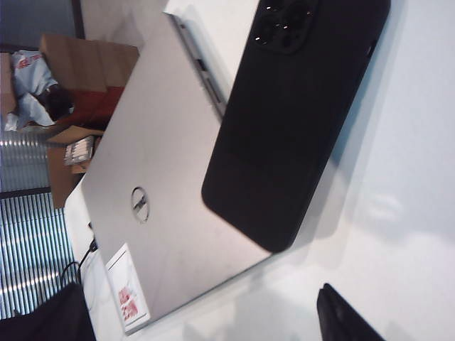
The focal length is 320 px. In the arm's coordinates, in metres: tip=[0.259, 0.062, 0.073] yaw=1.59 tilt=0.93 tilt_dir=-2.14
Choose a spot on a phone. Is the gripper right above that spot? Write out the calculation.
Phone: pixel (291, 121)
Going straight down, the gripper lands at: (388, 227)
Error right in the picture ≈ -0.053 m
Error up in the picture ≈ 0.059 m
Picture right, in the arm's axes = (cos(yaw), sin(yaw)) = (cos(1.59), sin(1.59)) = (-0.019, 1.000)
Picture up, in the arm's axes = (-sin(yaw), cos(yaw)) = (-1.000, -0.019)
Move = error right · picture right + error up · picture up = -0.053 · (-0.019, 1.000) + 0.059 · (-1.000, -0.019) = (-0.058, -0.054) m
Goal = tip + move = (0.259, 0.062) + (-0.058, -0.054) = (0.201, 0.008) m
Length of the move = √((-0.058)² + (-0.054)²) = 0.079 m
Lined up (within 0.02 m)? 0.079 ≥ 0.02, so no
